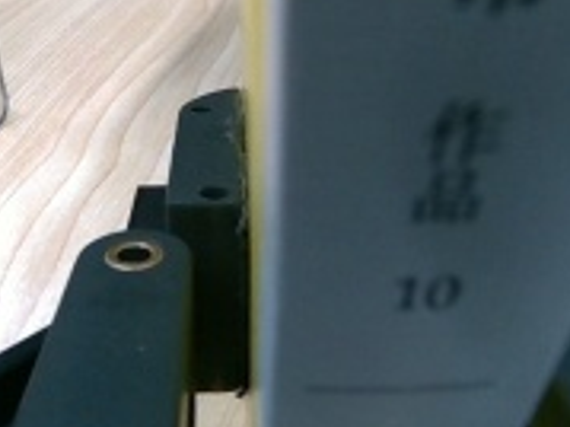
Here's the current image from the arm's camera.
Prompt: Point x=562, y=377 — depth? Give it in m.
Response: 0.065 m

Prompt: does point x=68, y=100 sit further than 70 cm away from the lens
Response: Nope

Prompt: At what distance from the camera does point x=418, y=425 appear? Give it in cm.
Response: 6.4 cm

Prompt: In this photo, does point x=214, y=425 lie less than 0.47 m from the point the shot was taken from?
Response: Yep

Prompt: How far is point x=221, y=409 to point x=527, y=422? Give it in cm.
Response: 13.7 cm

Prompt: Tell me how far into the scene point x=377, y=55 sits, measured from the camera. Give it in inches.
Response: 1.6 in

